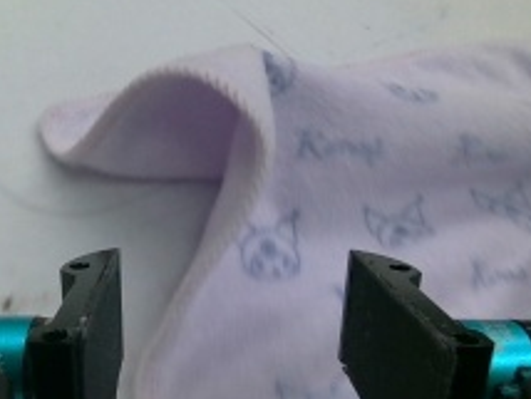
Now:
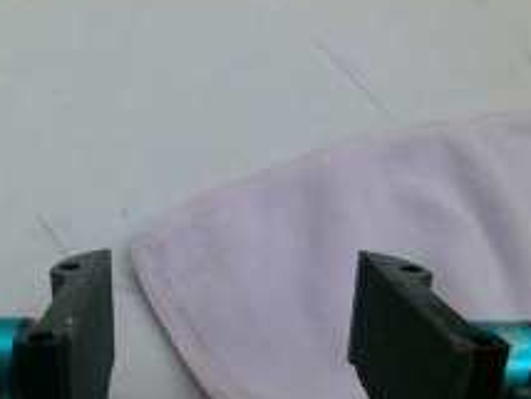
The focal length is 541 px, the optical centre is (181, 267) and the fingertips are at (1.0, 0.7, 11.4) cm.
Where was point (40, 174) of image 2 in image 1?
out of view
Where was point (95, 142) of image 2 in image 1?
[30, 102]
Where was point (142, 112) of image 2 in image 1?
[72, 77]
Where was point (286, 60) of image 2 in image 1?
[206, 27]
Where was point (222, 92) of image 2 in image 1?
[145, 56]
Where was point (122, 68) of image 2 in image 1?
[55, 42]
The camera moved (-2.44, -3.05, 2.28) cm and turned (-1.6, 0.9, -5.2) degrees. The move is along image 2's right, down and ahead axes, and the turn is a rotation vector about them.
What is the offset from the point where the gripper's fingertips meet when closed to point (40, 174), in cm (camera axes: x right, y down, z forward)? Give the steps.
In image 1: out of view, so can't triangulate
Estimated depth ≈ 15.6 cm
Right of the camera = (x − centre x) × depth / focal length = (40 − 181) × 15.6 / 541 = -4.1 cm
Down from the camera = (y − centre y) × depth / focal length = (174 − 267) × 15.6 / 541 = -2.7 cm
Offset = (right, down, depth) − fingertips = (-4.1, -2.7, 15.6) − (1.0, 0.7, 11.4) = (-5.1, -3.4, 4.2) cm
If I closed now, would that point be between the fingertips? no
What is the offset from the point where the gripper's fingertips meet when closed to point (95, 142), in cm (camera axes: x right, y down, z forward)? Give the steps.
In image 1: (30, 102)
Lens distortion: small
Without the rotation = (30, 102) rotated by (1.6, -0.9, 5.2) degrees = (36, 71)
Disparity in y = 71 − 142 = -71 px
Pixels from centre = 71 − 267 = -196 px
Depth = (focal length × move down − pixels from centre × move ahead) / disparity = (541 × (-3.05) − (-196) × 2.28) / (-71) = (-1650.05 − (-446.88)) / (-71) = -1203.17 / (-71) = 16.9 cm
Right of the camera = (x − centre x) × depth / focal length = (95 − 181) × 16.9 / 541 = -2.7 cm
Down from the camera = (y − centre y) × depth / focal length = (142 − 267) × 16.9 / 541 = -3.9 cm
Offset = (right, down, depth) − fingertips = (-2.7, -3.9, 16.9) − (1.0, 0.7, 11.4) = (-3.7, -4.6, 5.5) cm
If I closed now, would that point be between the fingertips? no
